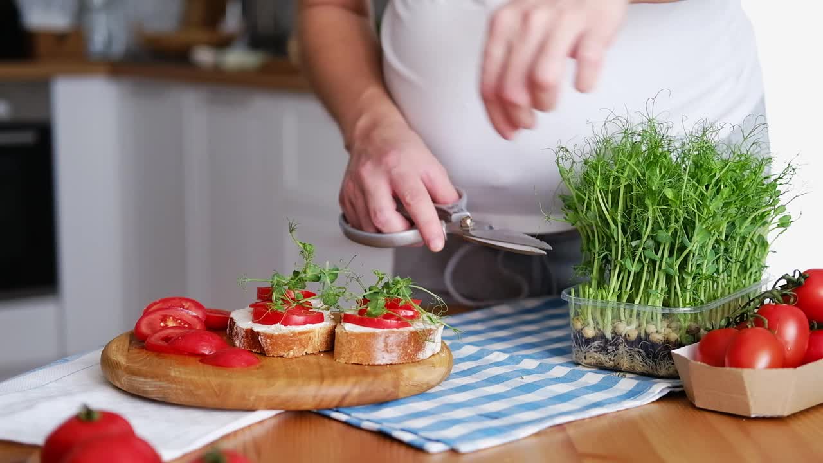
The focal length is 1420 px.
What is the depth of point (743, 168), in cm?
121.0
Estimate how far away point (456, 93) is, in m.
1.398
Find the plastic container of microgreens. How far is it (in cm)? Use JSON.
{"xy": [643, 330], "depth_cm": 122.2}
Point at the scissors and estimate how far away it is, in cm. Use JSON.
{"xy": [452, 226], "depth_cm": 129.7}
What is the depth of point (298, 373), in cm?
115.4
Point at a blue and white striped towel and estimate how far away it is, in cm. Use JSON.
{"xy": [506, 383], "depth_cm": 122.4}
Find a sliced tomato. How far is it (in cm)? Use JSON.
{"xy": [165, 321], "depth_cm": 125.0}
